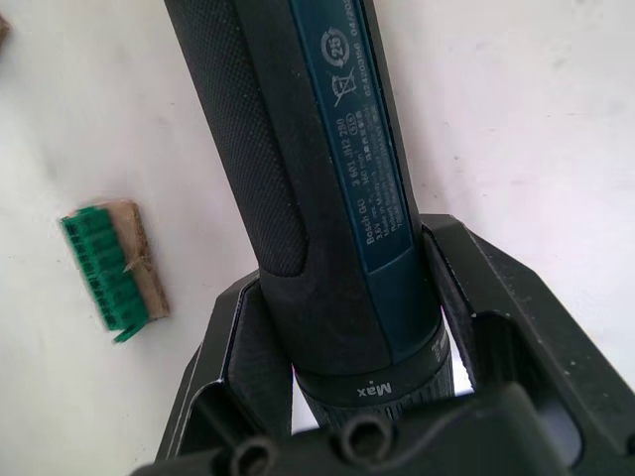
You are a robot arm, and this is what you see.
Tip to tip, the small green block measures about 5 cm.
